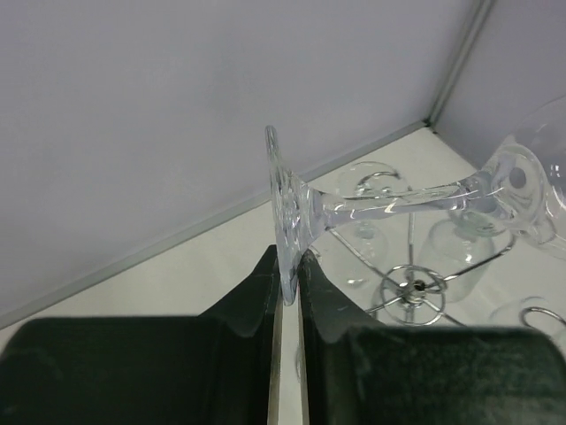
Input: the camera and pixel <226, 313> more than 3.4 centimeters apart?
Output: yes
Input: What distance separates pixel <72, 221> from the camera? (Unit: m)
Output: 0.547 meters
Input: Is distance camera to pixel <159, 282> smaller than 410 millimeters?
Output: no
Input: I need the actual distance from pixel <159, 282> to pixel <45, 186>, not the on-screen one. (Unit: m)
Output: 0.252 meters
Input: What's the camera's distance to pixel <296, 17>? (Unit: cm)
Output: 50.6 centimeters
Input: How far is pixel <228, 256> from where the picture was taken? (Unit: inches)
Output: 26.6 inches
